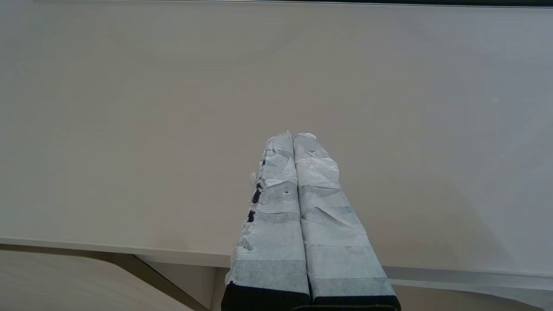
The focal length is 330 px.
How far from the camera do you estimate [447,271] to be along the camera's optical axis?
218 millimetres

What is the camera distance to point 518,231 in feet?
0.759

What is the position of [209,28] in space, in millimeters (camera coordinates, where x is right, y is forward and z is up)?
(-71, 348, 135)

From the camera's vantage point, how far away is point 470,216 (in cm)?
23.7

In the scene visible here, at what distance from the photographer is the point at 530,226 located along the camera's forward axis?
0.233 meters

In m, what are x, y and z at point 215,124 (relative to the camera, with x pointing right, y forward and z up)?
(-0.053, 0.282, 0.026)

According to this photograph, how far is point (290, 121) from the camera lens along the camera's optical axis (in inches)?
11.15

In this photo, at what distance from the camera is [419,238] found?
0.229 metres

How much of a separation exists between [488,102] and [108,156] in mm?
330

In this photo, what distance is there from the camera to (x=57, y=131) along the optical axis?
278 mm

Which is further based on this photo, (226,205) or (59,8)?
(59,8)

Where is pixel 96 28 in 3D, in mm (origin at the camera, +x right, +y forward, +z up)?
(-196, 348, 138)

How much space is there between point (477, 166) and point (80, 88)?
353mm

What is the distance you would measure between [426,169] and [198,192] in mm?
177

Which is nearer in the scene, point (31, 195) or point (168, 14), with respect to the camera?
point (31, 195)

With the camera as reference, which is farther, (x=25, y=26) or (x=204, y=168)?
(x=25, y=26)

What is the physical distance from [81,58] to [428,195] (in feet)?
1.134

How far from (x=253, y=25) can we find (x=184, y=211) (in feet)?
0.704

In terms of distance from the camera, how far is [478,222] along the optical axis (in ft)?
0.772

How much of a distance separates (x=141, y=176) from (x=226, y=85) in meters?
0.113

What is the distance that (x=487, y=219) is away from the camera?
23.6 centimetres
